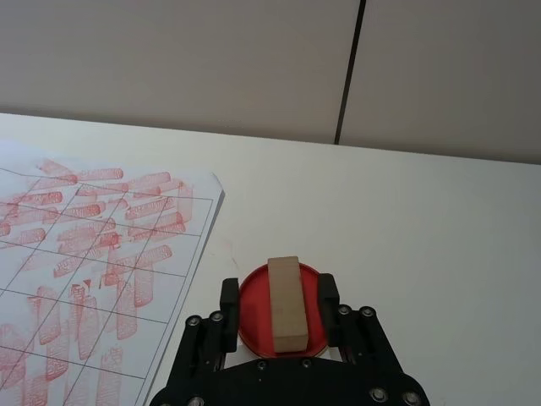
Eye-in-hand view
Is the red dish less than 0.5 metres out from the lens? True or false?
True.
